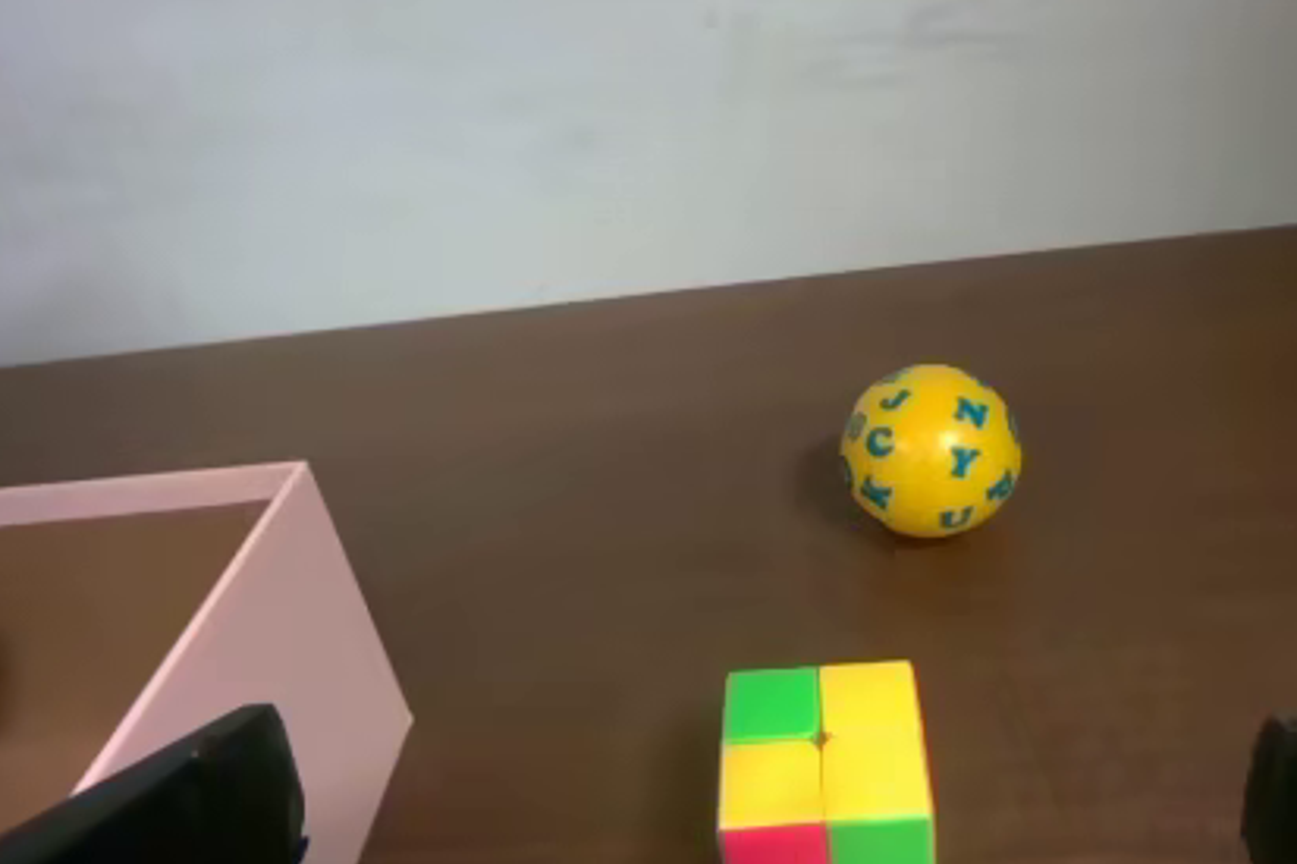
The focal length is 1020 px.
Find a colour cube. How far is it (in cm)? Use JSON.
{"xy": [827, 799], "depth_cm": 23.4}
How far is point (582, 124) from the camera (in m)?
0.578
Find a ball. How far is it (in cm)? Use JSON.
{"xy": [931, 435], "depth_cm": 35.6}
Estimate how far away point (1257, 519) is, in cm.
38.5
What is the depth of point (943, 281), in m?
0.606
